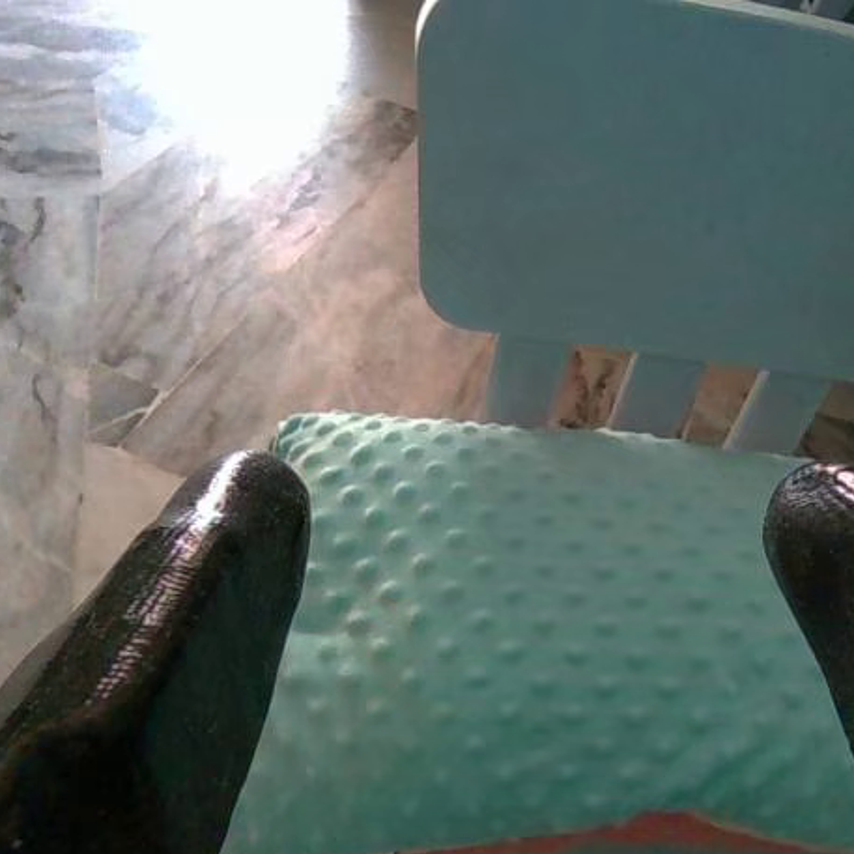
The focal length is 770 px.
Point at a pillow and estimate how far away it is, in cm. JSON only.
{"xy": [542, 654], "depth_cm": 34.4}
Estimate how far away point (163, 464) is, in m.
0.892
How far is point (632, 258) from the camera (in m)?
0.434
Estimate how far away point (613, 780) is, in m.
0.332
